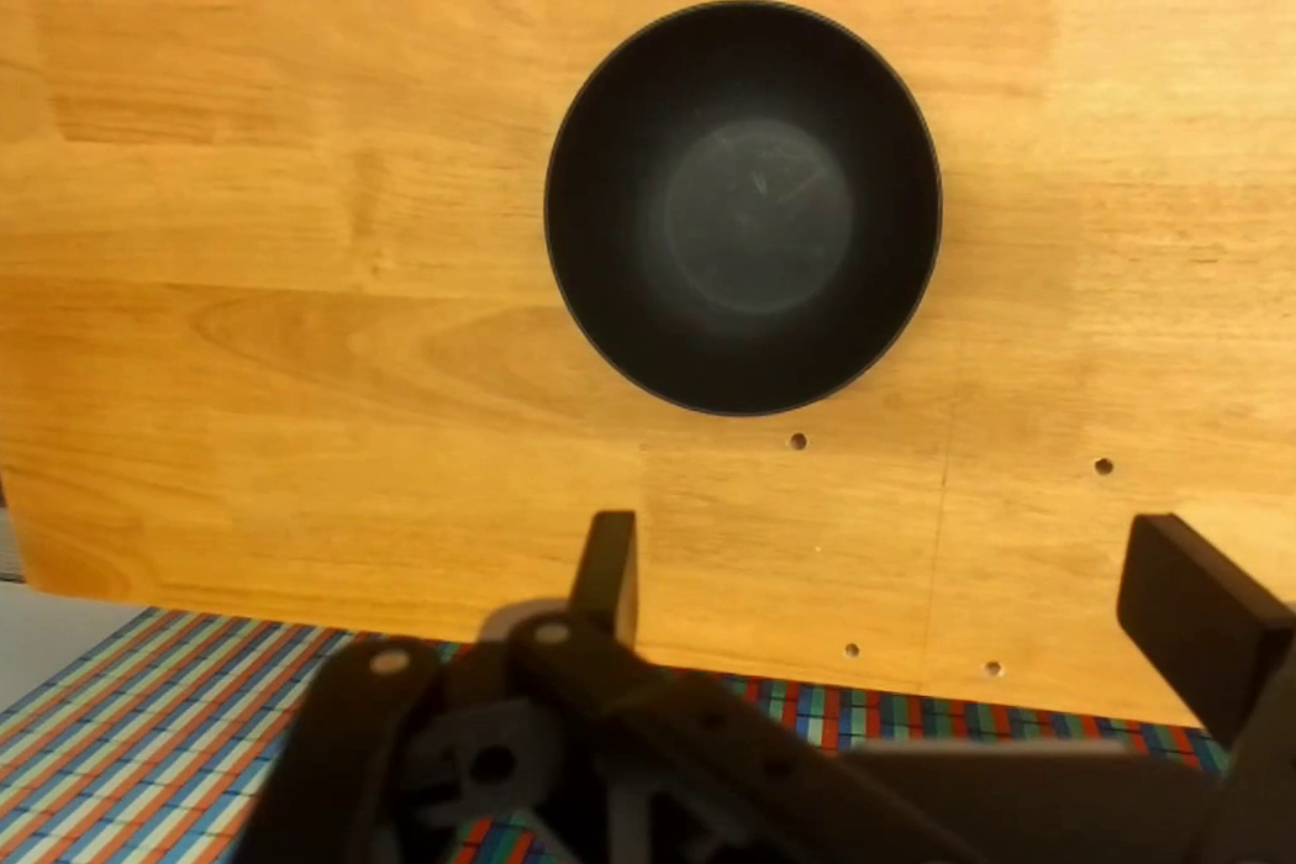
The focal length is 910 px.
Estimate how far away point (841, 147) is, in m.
0.442
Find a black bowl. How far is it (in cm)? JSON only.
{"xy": [747, 183], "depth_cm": 45.8}
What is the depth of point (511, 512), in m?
0.546
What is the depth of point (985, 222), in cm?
44.9
